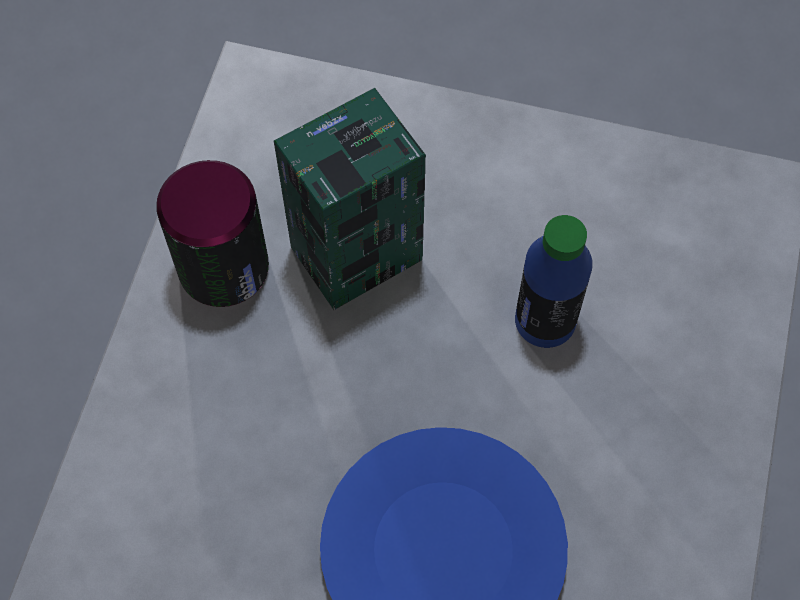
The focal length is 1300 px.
The estimated depth of the bottle at [554, 283] from the camera is 932mm.
Measured point to point, the box at [353, 196] and the bottle at [554, 283] are 158mm apart.
The point at [410, 221] has a depth from the camera of 988mm.
Along the optical axis, the point at [81, 156] lies beyond the can at [214, 232] by 955mm.
Along the optical axis, the point at [342, 46] is offset behind the point at [703, 331] by 955mm.
